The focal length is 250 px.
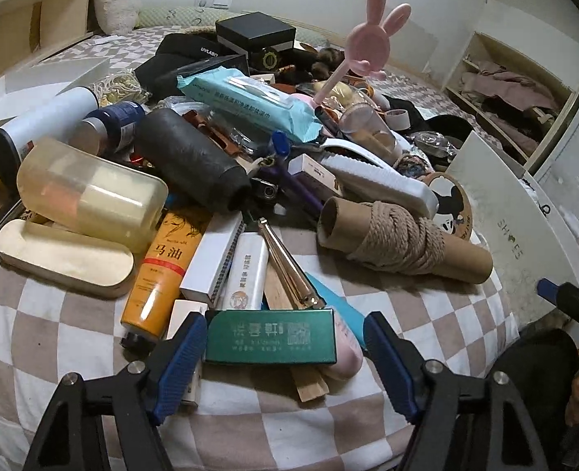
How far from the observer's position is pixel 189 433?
0.301 feet

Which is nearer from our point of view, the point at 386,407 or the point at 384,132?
the point at 386,407

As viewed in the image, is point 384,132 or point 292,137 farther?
point 384,132

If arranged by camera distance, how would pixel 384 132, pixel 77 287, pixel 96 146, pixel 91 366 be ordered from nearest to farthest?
pixel 91 366
pixel 77 287
pixel 96 146
pixel 384 132

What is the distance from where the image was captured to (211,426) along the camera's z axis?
0.098 metres

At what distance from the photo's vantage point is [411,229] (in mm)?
176

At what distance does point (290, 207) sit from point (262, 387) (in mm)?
156

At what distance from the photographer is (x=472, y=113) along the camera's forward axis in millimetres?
1115

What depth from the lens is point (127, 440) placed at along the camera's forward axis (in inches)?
1.46

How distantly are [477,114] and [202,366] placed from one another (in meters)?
1.719

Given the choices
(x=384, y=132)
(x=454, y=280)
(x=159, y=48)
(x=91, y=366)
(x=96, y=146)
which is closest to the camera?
(x=91, y=366)

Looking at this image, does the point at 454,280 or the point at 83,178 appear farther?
the point at 454,280

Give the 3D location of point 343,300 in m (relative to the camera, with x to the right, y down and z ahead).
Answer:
(0.039, 0.047, 0.176)

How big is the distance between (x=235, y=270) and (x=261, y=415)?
8.7 cm

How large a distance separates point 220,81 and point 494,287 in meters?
0.391

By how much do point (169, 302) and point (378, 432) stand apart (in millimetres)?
153

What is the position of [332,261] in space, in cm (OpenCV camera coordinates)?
(3.4, 2.1, 19.7)

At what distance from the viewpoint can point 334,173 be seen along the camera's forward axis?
9.00 inches

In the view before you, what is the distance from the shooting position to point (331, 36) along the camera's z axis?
3.252 ft

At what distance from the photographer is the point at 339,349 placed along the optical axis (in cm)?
12.3

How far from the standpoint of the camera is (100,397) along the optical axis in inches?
1.97

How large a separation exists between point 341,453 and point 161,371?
119 mm

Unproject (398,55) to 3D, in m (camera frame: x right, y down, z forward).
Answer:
(0.634, -1.058, 1.100)
